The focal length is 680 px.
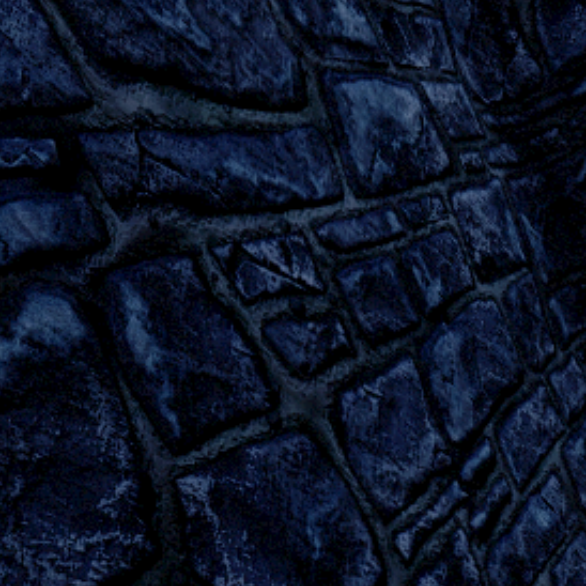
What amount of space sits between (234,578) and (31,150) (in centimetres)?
136

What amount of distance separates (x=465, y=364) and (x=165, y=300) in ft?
6.12

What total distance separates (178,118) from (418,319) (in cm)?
143

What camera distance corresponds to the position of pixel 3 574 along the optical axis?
1530 millimetres

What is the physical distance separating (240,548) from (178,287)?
2.81 feet

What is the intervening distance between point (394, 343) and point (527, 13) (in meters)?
3.19

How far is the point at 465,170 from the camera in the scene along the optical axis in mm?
4344

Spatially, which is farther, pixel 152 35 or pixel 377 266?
pixel 377 266

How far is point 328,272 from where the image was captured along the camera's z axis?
2.92m

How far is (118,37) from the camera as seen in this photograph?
2.53 meters

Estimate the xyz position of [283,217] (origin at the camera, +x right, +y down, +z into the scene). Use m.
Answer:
(-0.03, -0.27, 2.83)

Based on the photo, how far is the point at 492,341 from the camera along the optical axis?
3.86 meters

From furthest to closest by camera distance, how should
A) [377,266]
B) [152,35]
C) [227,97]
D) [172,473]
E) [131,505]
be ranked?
[377,266], [227,97], [152,35], [172,473], [131,505]

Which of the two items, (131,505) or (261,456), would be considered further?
(261,456)

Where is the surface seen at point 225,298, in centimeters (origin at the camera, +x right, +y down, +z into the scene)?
(-23, 4, 242)

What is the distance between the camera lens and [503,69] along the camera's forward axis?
17.0 feet

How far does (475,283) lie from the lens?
3936 millimetres

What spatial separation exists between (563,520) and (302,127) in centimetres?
260

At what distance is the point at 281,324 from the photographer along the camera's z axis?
258 cm

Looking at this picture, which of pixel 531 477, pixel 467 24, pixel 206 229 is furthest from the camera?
pixel 467 24

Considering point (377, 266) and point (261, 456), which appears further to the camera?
point (377, 266)

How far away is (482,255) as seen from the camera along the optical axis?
412 centimetres

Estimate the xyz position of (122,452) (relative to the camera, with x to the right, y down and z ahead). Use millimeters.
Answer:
(-473, 451, 1888)
